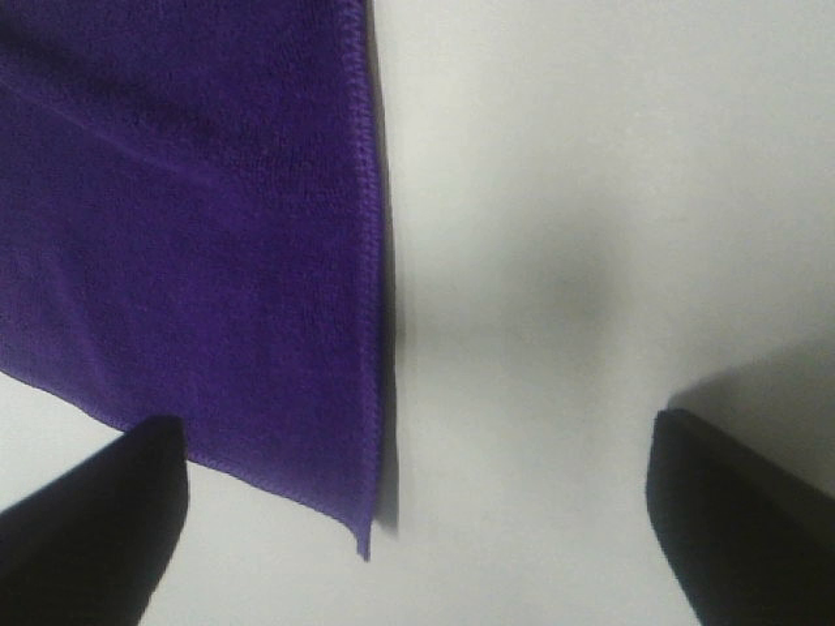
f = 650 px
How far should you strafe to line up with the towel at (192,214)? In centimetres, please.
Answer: Estimate: 5.5 centimetres left.
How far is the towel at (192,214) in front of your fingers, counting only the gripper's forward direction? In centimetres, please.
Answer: 5.8 centimetres.
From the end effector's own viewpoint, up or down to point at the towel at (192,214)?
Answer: Shift up.
